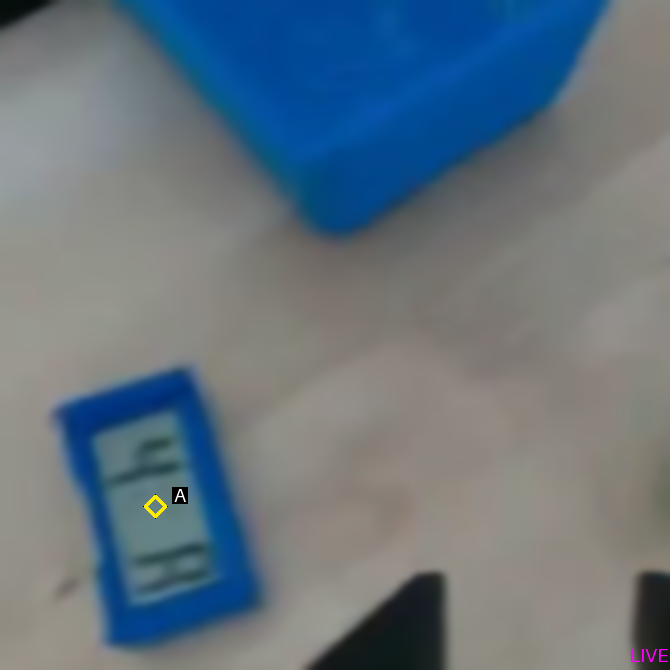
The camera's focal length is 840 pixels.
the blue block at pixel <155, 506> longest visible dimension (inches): 2.6
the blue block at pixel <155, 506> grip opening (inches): 1.4
